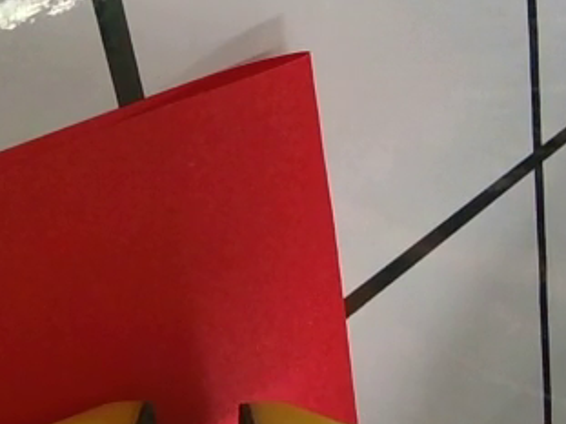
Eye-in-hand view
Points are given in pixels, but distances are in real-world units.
Straight-line distance, pixel (57, 53) to pixel (110, 372): 3.7 cm.
Measured from the camera, the closer of pixel (530, 370) and pixel (279, 308) is pixel (279, 308).
The camera depth at pixel (215, 410) is 9.9 cm.
The distance from the camera to pixel (57, 53) comes out to 7.6 cm.
From the viewpoint of this photo, pixel (117, 224) is 8.1 cm away.
